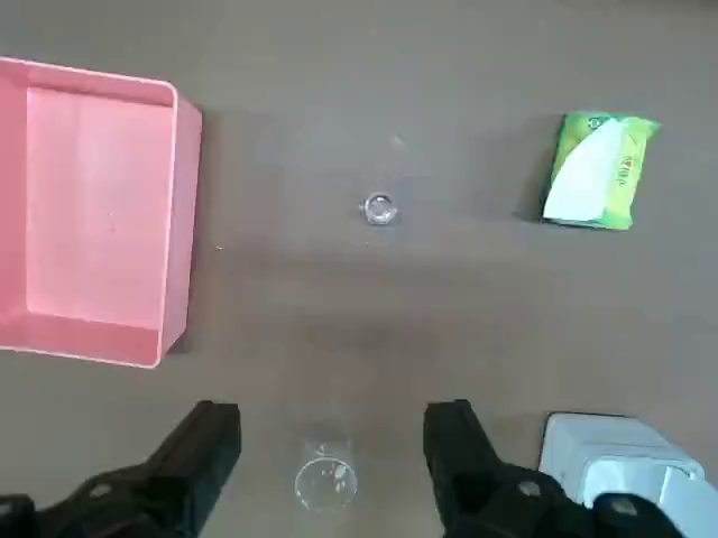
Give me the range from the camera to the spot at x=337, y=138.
About 22.0 in
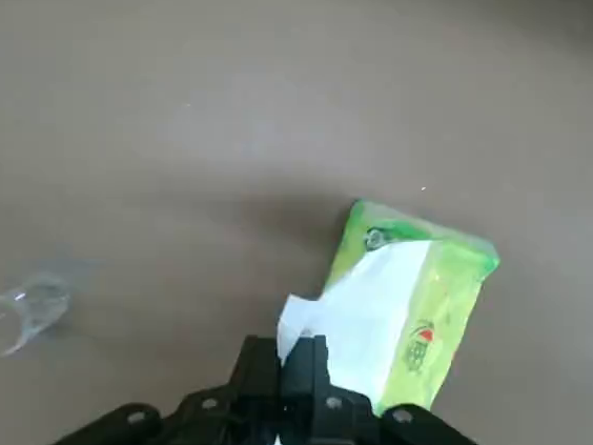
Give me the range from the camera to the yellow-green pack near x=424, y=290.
About 9.2 in
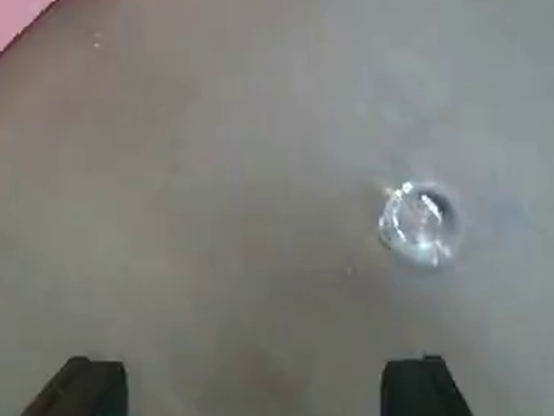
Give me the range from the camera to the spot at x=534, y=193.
About 12.6 in
